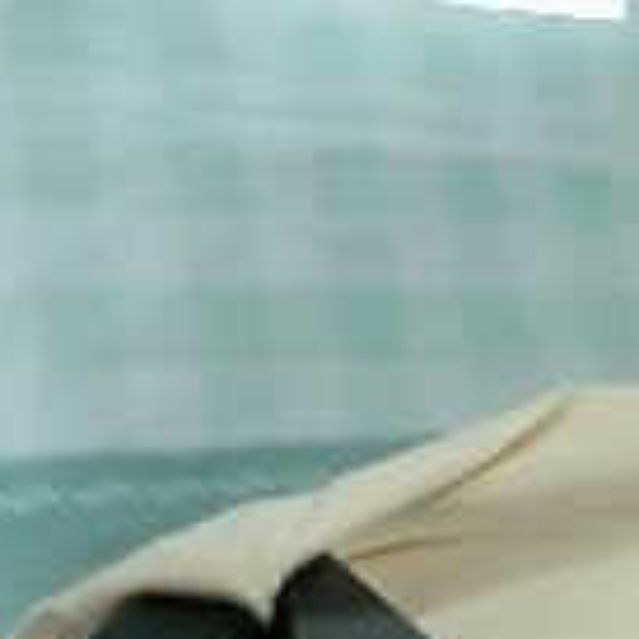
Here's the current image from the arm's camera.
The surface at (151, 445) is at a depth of 52.1 cm.
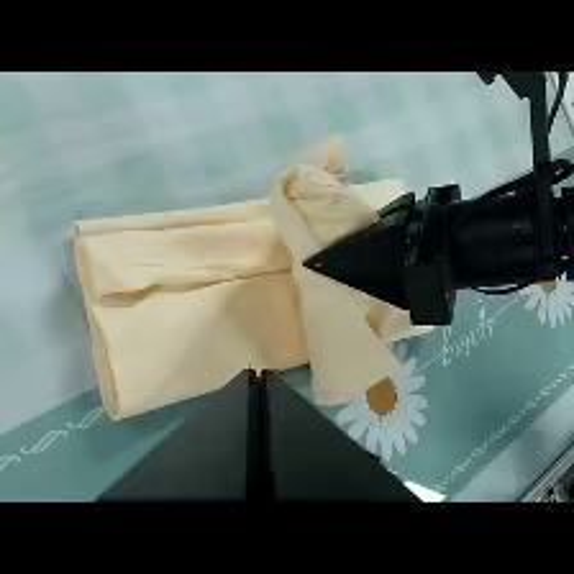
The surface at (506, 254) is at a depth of 38.6 cm.
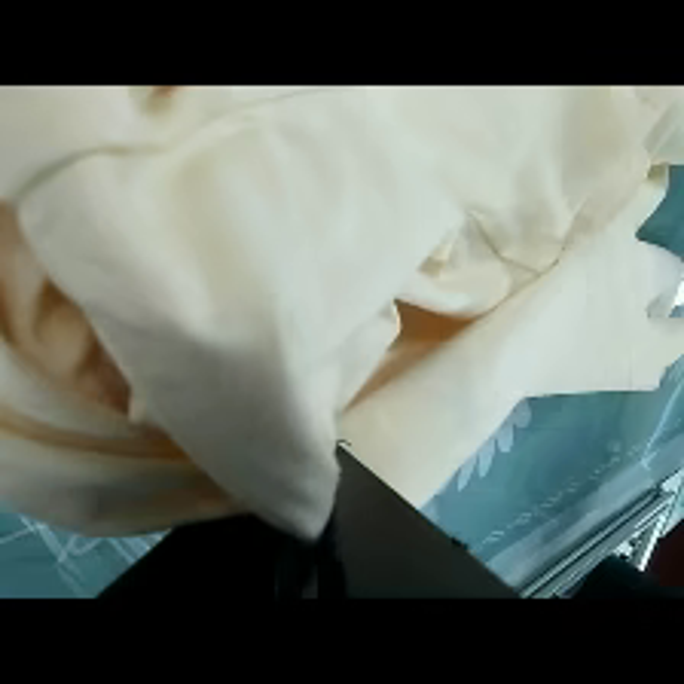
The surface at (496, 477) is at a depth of 38.1 cm.
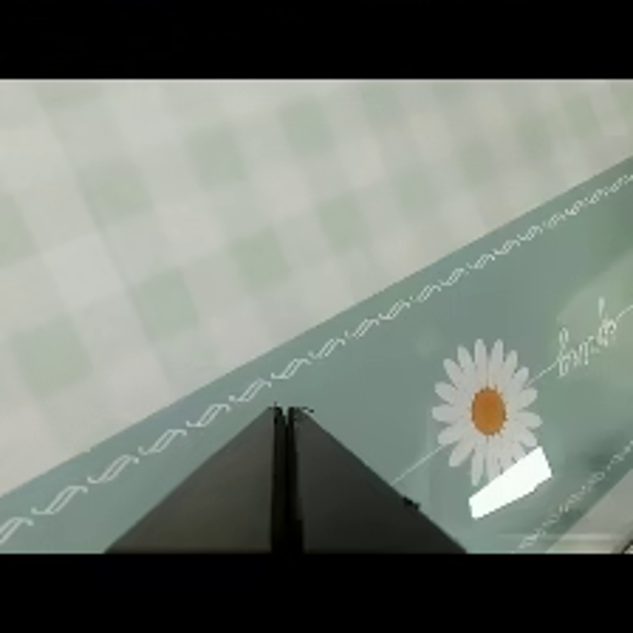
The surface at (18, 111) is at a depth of 40.4 cm.
